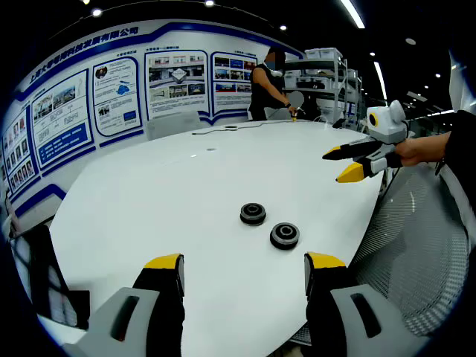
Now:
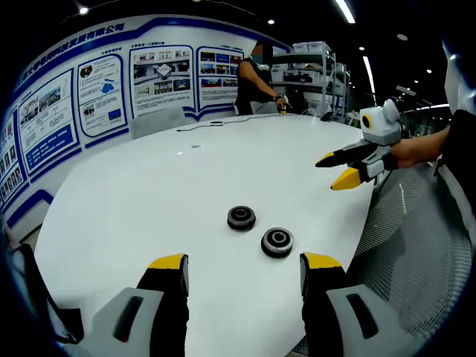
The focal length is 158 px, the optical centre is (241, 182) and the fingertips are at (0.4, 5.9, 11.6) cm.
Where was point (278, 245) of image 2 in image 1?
[285, 238]
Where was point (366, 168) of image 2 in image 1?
[370, 164]
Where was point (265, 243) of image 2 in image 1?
[274, 236]
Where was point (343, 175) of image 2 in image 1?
[348, 169]
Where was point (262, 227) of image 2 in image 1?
[271, 221]
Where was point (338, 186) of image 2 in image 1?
[343, 179]
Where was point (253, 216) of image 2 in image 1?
[264, 211]
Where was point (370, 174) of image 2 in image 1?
[373, 170]
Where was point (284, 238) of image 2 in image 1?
[291, 231]
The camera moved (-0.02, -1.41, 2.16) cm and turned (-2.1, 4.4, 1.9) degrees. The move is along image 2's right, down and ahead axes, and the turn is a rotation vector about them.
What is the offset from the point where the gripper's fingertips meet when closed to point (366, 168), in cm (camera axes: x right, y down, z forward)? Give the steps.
Same point in image 1: (370, 164)
Lens distortion: too large to triangulate
Depth by eye ≈ 18.7 cm
Right of the camera ≈ 19.1 cm
Down from the camera ≈ -2.2 cm
Offset = (right, down, depth) - fingertips = (19.1, -2.2, 18.7) - (0.4, 5.9, 11.6) = (18.7, -8.1, 7.1) cm
Between the fingers? no
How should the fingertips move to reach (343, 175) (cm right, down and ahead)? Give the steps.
Same point in image 1: (348, 169)
Lens distortion: too large to triangulate
Depth by eye ≈ 20.5 cm
Right of the camera ≈ 15.4 cm
Down from the camera ≈ -1.0 cm
Offset = (right, down, depth) - fingertips = (15.4, -1.0, 20.5) - (0.4, 5.9, 11.6) = (15.0, -6.9, 8.9) cm
Between the fingers? no
